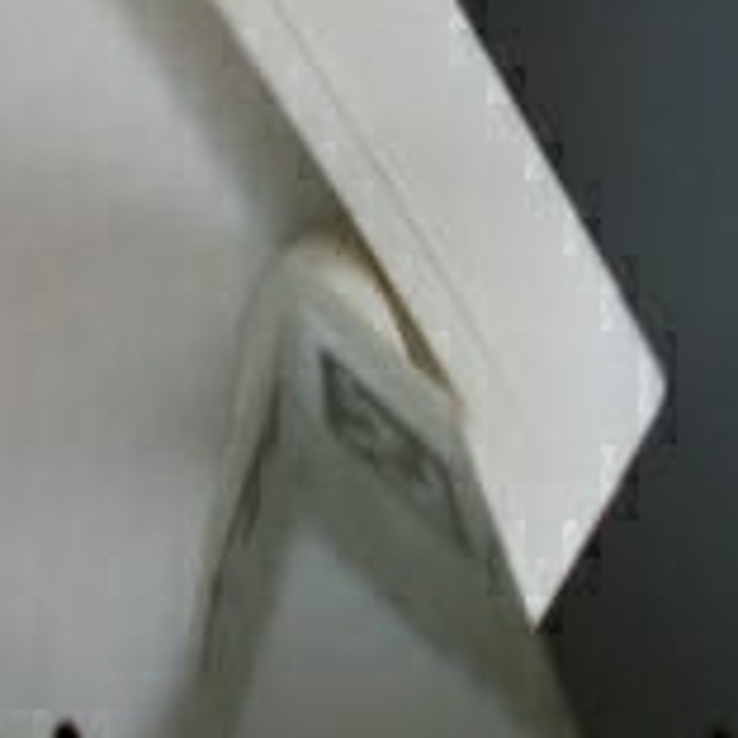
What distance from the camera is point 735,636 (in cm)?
17.9

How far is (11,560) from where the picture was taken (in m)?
0.16

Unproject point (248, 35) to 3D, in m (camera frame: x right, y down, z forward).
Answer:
(-0.020, -0.031, 0.123)

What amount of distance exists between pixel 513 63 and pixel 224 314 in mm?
66

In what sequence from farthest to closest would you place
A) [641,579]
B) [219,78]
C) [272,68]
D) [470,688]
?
[641,579], [219,78], [272,68], [470,688]

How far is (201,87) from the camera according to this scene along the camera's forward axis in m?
0.15

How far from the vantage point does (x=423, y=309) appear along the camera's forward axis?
132mm

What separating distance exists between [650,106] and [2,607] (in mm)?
150

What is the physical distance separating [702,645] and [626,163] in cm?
6.8

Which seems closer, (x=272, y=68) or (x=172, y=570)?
(x=272, y=68)

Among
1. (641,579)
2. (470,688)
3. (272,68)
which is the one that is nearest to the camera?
(470,688)

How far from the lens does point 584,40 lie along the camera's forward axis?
0.516ft

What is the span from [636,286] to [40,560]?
5.21 inches

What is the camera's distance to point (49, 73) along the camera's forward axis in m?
0.14

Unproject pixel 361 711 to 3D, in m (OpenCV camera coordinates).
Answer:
(-0.001, 0.017, 0.066)

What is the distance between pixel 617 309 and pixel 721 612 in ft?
0.22

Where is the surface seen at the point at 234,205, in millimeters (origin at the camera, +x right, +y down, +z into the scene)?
(-27, -19, 151)

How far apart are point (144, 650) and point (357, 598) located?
111 mm

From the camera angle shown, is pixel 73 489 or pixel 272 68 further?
pixel 73 489

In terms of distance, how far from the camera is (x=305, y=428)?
3.06 inches

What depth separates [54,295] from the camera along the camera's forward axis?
0.15 metres

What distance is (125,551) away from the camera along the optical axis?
0.519 ft

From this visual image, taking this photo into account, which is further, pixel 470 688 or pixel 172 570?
pixel 172 570
